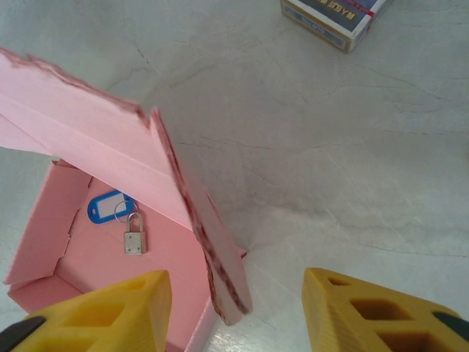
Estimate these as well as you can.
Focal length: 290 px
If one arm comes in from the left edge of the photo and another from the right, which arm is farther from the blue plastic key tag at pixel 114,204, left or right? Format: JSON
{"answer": "right"}
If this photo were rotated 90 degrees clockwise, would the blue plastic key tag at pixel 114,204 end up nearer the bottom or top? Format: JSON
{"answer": "top"}
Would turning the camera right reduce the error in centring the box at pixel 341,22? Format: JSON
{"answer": "yes"}
